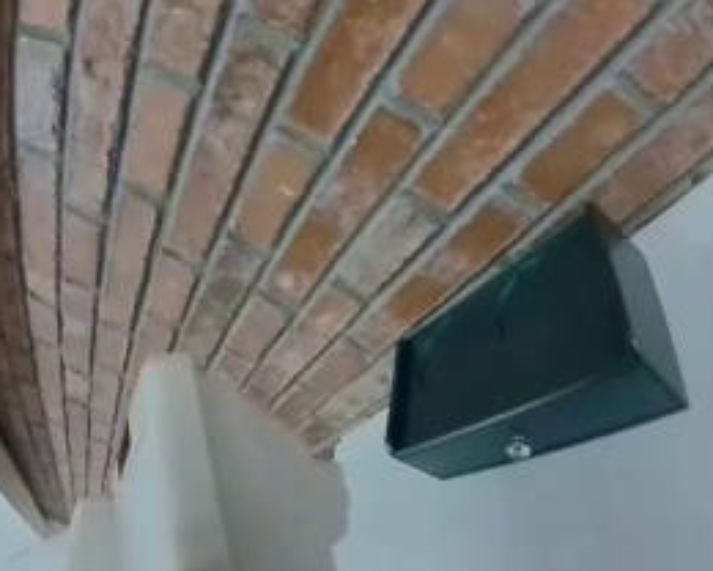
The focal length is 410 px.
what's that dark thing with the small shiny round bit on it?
it looks like a dark metal box with a small lock or knob on it.
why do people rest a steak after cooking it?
resting lets the juices settle so less runs out when you cut it.
Which one is deeper in the image, pixel (179, 344) or the red brick wall at (278, 72)?
Pixel (179, 344).
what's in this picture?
it's a tilted view of a reddish brick surface next to pale walls, with a dark box-like thing on the right and a smooth whitish shape near the bottom.
So how far is pixel (179, 344) from the red brick wall at (278, 72)?
Around 37.7 centimetres.
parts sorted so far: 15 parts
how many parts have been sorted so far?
15 parts have been sorted so far.
